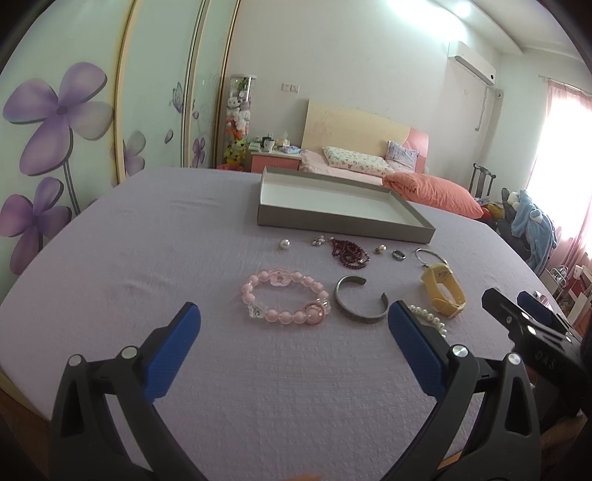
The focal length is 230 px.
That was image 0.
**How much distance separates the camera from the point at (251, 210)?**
~375 millimetres

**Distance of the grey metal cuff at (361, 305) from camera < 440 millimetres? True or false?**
True

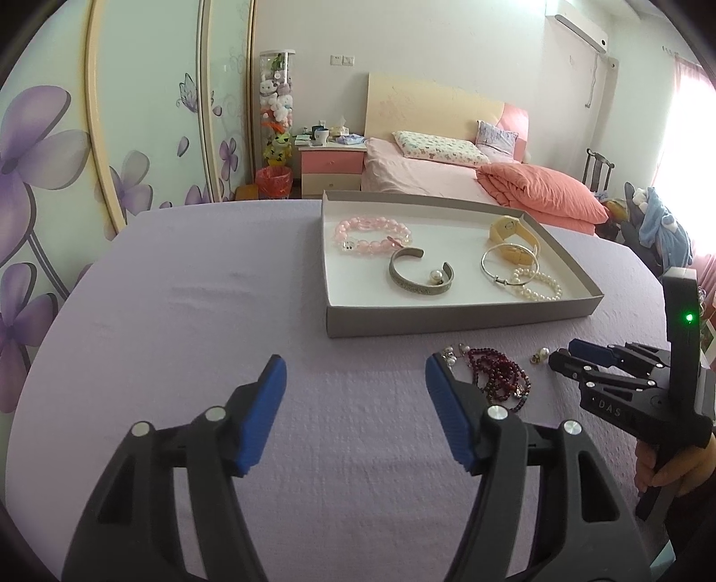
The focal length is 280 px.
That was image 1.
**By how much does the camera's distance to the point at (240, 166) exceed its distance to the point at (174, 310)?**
~1471 millimetres

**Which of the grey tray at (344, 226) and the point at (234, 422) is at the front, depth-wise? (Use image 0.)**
The point at (234, 422)

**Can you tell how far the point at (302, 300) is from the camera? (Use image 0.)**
~231 millimetres

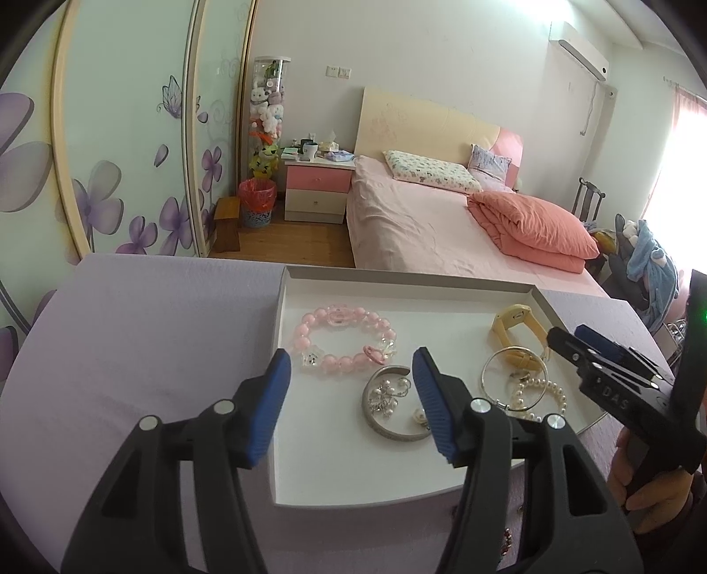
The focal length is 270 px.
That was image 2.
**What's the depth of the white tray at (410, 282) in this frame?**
~288 millimetres

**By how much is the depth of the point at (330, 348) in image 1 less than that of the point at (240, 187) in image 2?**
1397 millimetres

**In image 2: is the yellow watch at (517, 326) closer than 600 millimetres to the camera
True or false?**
True

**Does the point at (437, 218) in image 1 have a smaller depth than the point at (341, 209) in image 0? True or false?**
True

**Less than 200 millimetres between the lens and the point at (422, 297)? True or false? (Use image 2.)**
False

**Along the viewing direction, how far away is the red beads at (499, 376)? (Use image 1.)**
~189 millimetres

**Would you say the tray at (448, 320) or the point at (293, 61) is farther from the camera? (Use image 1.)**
The point at (293, 61)

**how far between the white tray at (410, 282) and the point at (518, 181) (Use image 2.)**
~2534 millimetres

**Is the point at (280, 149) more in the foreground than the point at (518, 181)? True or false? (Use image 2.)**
True

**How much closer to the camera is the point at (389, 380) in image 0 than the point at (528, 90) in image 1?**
1439 millimetres

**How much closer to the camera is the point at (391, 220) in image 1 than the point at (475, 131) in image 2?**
1440 millimetres

